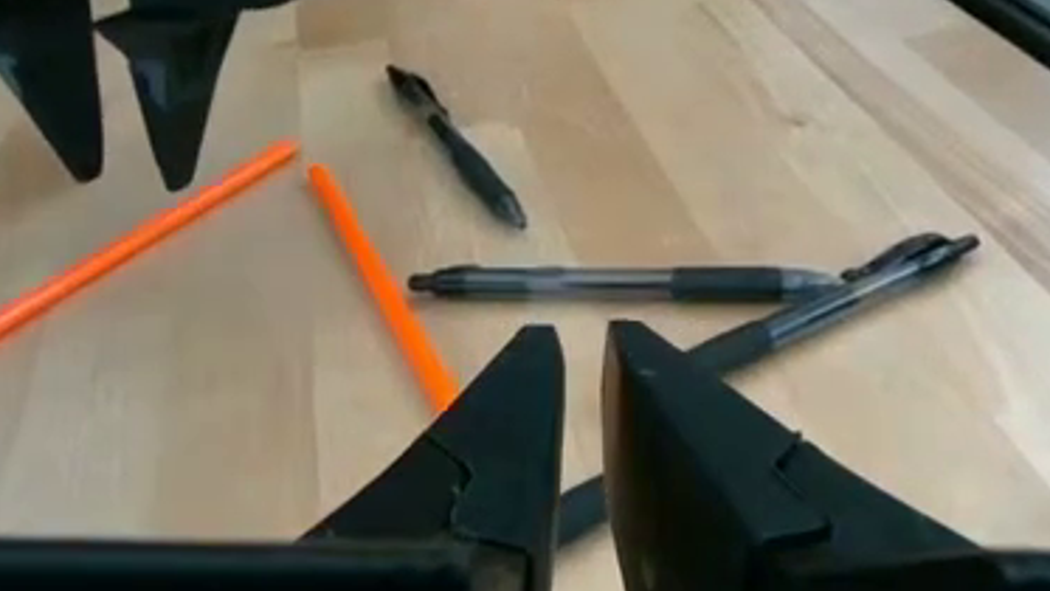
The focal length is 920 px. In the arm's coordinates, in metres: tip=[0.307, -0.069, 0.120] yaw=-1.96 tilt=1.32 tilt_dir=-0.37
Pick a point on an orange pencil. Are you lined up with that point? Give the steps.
Orange pencil: at (32, 305)
Going straight down, the gripper lands: below the image
Error right in the image ≈ -0.190 m
Error up in the image ≈ 0.168 m
Image right, in the arm's axes = (cos(yaw), sin(yaw)) = (cos(-1.96), sin(-1.96)) = (-0.379, -0.925)
Image up, in the arm's axes = (-sin(yaw), cos(yaw)) = (0.925, -0.379)
Move = error right × image right + error up × image up = -0.190 × (-0.379, -0.925) + 0.168 × (0.925, -0.379) = (0.227, 0.112) m
New position = tip + move = (0.307, -0.069) + (0.227, 0.112) = (0.534, 0.043) m
Length of the move = √(0.227² + 0.112²) = 0.253 m
Lined up (within 0.02 m)? 0.253 ≥ 0.02, so no
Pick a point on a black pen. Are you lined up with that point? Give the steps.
Black pen: at (415, 88)
Going straight down, the gripper lands: below the image
Error right in the image ≈ -0.060 m
Error up in the image ≈ 0.293 m
Image right, in the arm's axes = (cos(yaw), sin(yaw)) = (cos(-1.96), sin(-1.96)) = (-0.379, -0.925)
Image up, in the arm's axes = (-sin(yaw), cos(yaw)) = (0.925, -0.379)
Move = error right × image right + error up × image up = -0.060 × (-0.379, -0.925) + 0.293 × (0.925, -0.379) = (0.294, -0.056) m
New position = tip + move = (0.307, -0.069) + (0.294, -0.056) = (0.601, -0.125) m
Length of the move = √(0.294² + (-0.056)²) = 0.299 m
Lined up (within 0.02 m)? 0.299 ≥ 0.02, so no
